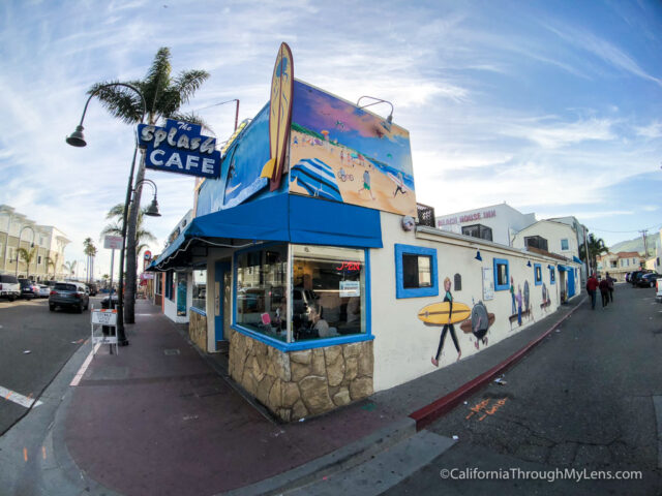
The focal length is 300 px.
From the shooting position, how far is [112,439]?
375 cm

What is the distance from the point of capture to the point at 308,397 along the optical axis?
4320mm

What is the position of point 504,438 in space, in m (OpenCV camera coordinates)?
(2.23, 2.45, 3.89)

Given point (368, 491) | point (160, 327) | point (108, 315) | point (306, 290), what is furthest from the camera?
point (160, 327)

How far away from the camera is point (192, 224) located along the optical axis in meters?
3.84

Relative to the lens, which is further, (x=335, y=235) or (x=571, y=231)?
(x=571, y=231)

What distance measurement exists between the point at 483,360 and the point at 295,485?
5.75m

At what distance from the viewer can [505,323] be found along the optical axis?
9.83 m

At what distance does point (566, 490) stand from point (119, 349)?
985 centimetres

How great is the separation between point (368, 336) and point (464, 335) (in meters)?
3.64

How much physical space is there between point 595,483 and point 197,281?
10.1 meters

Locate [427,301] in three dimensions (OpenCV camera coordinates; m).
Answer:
(2.03, 1.12, 6.36)

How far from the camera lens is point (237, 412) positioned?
4.59 metres

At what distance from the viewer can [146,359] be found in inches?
298

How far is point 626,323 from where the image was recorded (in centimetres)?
1127

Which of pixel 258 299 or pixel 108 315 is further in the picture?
pixel 108 315

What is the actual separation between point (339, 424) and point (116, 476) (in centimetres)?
252

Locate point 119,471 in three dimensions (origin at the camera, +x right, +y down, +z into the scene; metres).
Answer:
(-2.19, 2.32, 3.13)

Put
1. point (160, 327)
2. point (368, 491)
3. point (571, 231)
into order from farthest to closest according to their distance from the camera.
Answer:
point (571, 231) → point (160, 327) → point (368, 491)

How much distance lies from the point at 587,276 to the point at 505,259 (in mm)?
41696

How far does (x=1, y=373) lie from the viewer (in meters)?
5.78

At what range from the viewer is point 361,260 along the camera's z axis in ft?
17.0

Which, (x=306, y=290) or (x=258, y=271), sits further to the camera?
(x=258, y=271)
